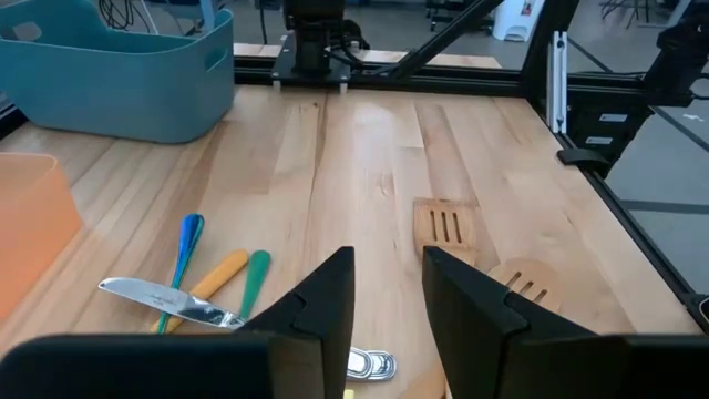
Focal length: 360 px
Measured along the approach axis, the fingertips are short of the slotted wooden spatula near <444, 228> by 23.4cm.
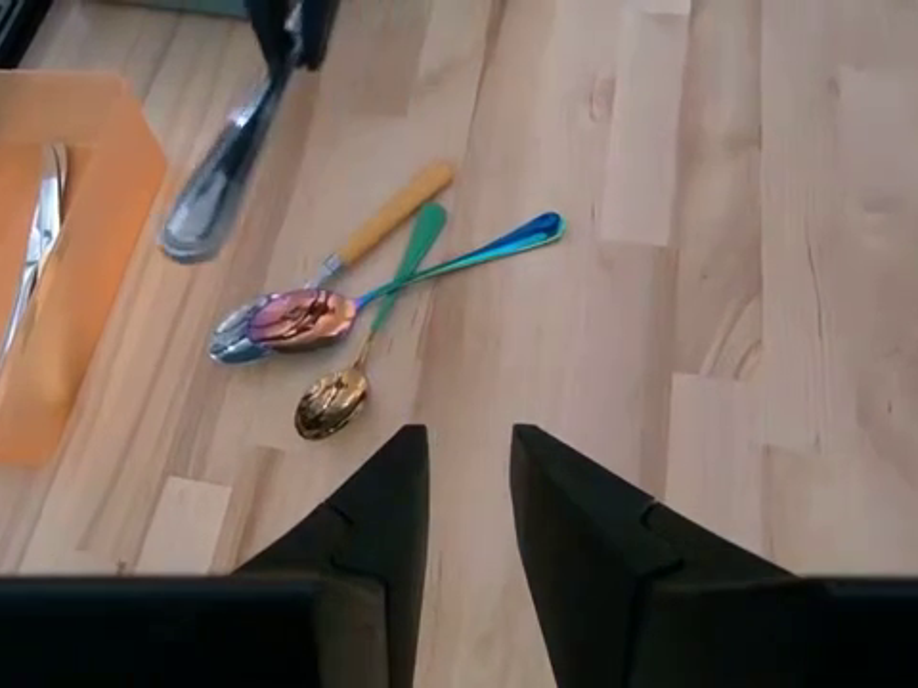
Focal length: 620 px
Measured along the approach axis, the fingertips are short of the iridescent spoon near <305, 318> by 25.0cm.
